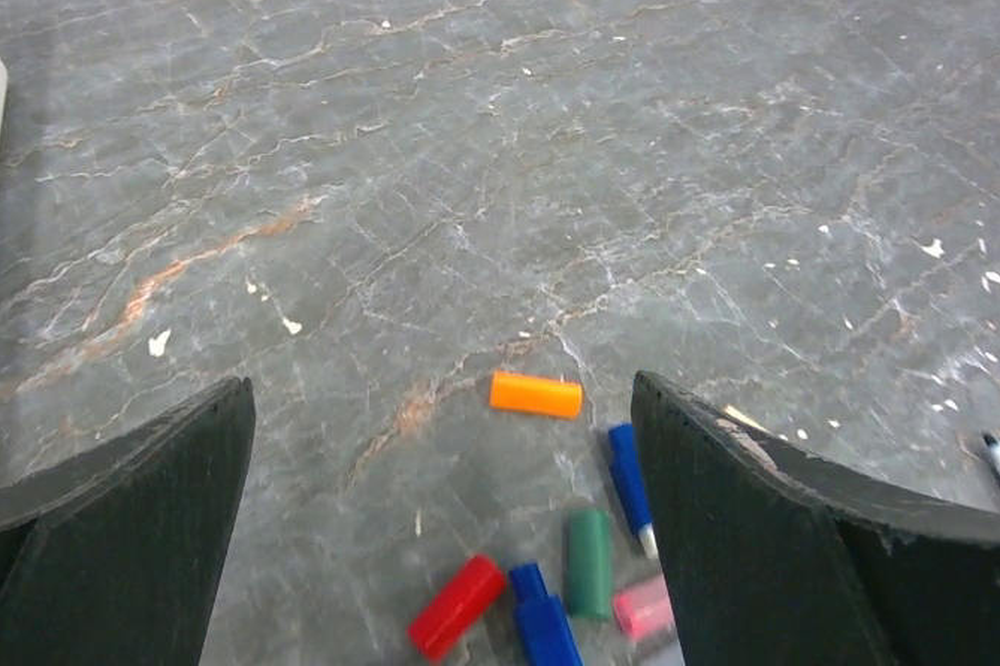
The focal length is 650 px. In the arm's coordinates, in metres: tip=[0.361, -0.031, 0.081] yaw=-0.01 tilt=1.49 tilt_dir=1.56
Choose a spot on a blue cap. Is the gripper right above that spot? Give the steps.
Blue cap: at (544, 632)
Where the gripper would land: (443, 493)
Error right in the image ≈ 0.027 m
Error up in the image ≈ -0.043 m
Image right, in the arm's axes = (cos(yaw), sin(yaw)) = (cos(-0.01), sin(-0.01)) = (1.000, -0.010)
Image up, in the arm's axes = (-sin(yaw), cos(yaw)) = (0.010, 1.000)
Move = error right × image right + error up × image up = 0.027 × (1.000, -0.010) + (-0.043) × (0.010, 1.000) = (0.027, -0.043) m
Goal = tip + move = (0.361, -0.031) + (0.027, -0.043) = (0.388, -0.074) m
Length of the move = √(0.027² + (-0.043)²) = 0.051 m
Lined up (within 0.02 m)? 0.051 ≥ 0.02, so no
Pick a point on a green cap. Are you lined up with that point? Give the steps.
Green cap: at (588, 575)
Where the gripper would land: (443, 493)
Error right in the image ≈ 0.042 m
Error up in the image ≈ -0.027 m
Image right, in the arm's axes = (cos(yaw), sin(yaw)) = (cos(-0.01), sin(-0.01)) = (1.000, -0.010)
Image up, in the arm's axes = (-sin(yaw), cos(yaw)) = (0.010, 1.000)
Move = error right × image right + error up × image up = 0.042 × (1.000, -0.010) + (-0.027) × (0.010, 1.000) = (0.042, -0.027) m
Goal = tip + move = (0.361, -0.031) + (0.042, -0.027) = (0.403, -0.058) m
Length of the move = √(0.042² + (-0.027)²) = 0.050 m
Lined up (within 0.02 m)? 0.050 ≥ 0.02, so no
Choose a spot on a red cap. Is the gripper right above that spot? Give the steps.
Red cap: at (479, 583)
Where the gripper would land: (443, 493)
Error right in the image ≈ 0.010 m
Error up in the image ≈ -0.029 m
Image right, in the arm's axes = (cos(yaw), sin(yaw)) = (cos(-0.01), sin(-0.01)) = (1.000, -0.010)
Image up, in the arm's axes = (-sin(yaw), cos(yaw)) = (0.010, 1.000)
Move = error right × image right + error up × image up = 0.010 × (1.000, -0.010) + (-0.029) × (0.010, 1.000) = (0.010, -0.029) m
Goal = tip + move = (0.361, -0.031) + (0.010, -0.029) = (0.371, -0.060) m
Length of the move = √(0.010² + (-0.029)²) = 0.031 m
Lined up (within 0.02 m)? 0.031 ≥ 0.02, so no
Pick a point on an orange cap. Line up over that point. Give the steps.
Orange cap: at (522, 393)
Where the gripper would land: (443, 493)
Error right in the image ≈ 0.027 m
Error up in the image ≈ 0.031 m
Image right, in the arm's axes = (cos(yaw), sin(yaw)) = (cos(-0.01), sin(-0.01)) = (1.000, -0.010)
Image up, in the arm's axes = (-sin(yaw), cos(yaw)) = (0.010, 1.000)
Move = error right × image right + error up × image up = 0.027 × (1.000, -0.010) + 0.031 × (0.010, 1.000) = (0.027, 0.031) m
Goal = tip + move = (0.361, -0.031) + (0.027, 0.031) = (0.388, 0.000) m
Length of the move = √(0.027² + 0.031²) = 0.041 m
Lined up before the move (within 0.02 m)? 0.041 ≥ 0.02, so no
